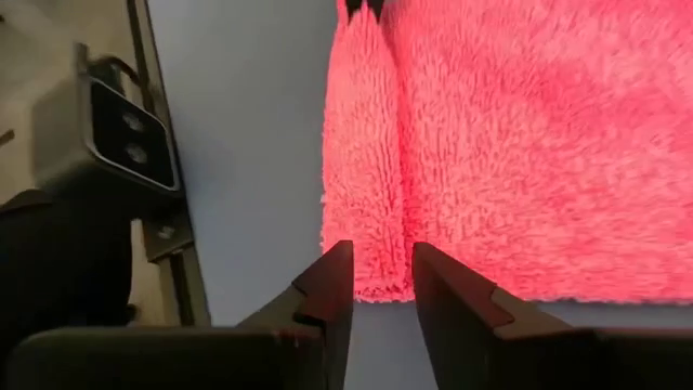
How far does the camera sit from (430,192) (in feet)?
0.46

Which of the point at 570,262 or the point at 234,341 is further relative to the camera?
the point at 570,262

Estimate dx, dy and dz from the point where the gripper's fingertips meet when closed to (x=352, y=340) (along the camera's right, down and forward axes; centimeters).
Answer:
(-0.9, 3.6, 2.3)

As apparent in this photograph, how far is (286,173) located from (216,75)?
86 mm

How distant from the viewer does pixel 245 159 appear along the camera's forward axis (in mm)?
178

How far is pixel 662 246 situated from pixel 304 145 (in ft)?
0.48

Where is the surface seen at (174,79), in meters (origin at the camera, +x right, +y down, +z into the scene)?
(-0.105, -0.070, 0.211)

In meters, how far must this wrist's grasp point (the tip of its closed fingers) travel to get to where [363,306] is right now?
0.04

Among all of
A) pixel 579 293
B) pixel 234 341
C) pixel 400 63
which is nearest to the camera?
pixel 234 341

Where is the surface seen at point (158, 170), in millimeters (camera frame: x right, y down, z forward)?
(-82, -11, 151)

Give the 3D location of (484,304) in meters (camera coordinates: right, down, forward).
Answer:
(0.026, 0.020, 0.065)

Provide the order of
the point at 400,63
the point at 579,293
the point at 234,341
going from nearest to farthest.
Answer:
the point at 234,341, the point at 579,293, the point at 400,63

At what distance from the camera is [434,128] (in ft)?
0.48

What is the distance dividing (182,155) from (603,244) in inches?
7.60

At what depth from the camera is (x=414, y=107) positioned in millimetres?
154

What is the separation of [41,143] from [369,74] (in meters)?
0.13

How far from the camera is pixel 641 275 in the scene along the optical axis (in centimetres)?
11.5

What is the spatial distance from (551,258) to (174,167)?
164 millimetres

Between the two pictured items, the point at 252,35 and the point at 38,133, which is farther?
the point at 252,35

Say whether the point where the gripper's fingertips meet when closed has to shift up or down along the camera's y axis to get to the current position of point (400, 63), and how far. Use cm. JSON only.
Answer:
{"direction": "up", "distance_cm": 8.1}

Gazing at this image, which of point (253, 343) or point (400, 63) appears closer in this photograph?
point (253, 343)

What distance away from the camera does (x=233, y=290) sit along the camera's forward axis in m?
0.15

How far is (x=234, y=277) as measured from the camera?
152mm

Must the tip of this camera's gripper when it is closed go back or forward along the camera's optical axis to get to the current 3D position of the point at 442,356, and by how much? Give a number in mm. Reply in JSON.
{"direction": "back", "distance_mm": 29}

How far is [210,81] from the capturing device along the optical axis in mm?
205

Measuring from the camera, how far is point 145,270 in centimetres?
16.0

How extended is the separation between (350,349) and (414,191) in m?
0.07
